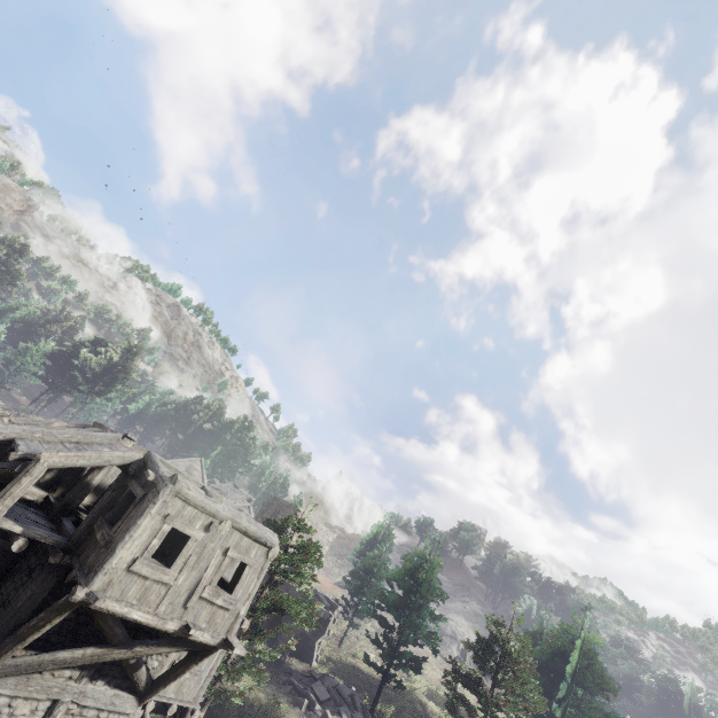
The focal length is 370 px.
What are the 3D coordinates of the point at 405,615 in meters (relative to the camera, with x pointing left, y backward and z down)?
(-3.30, -25.91, 18.30)

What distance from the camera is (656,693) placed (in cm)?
5646

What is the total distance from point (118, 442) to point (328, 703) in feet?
68.3

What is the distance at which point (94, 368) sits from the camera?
44.6m

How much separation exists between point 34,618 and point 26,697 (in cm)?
272

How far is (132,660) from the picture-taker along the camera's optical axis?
10431 mm

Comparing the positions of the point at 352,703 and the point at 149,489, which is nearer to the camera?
the point at 149,489

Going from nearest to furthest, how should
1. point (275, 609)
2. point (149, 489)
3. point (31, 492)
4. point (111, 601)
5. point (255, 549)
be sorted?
1. point (111, 601)
2. point (149, 489)
3. point (255, 549)
4. point (31, 492)
5. point (275, 609)

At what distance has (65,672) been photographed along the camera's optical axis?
1005cm

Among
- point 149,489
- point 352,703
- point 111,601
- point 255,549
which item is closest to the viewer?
point 111,601

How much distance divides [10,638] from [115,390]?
44989 millimetres

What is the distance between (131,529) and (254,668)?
38.3 ft

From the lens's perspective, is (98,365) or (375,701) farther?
(98,365)

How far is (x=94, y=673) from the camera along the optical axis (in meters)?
10.5

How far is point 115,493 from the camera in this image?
35.8 ft

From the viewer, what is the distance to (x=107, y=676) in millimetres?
10750

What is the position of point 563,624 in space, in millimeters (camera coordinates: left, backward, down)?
(-14510, -25755, 18894)

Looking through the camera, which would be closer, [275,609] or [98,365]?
[275,609]

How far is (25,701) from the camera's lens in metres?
9.43

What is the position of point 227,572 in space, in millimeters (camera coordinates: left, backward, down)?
(4652, -12960, 7614)

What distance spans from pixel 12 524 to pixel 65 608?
8.48 feet

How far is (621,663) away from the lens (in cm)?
6042

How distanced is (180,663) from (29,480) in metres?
7.15
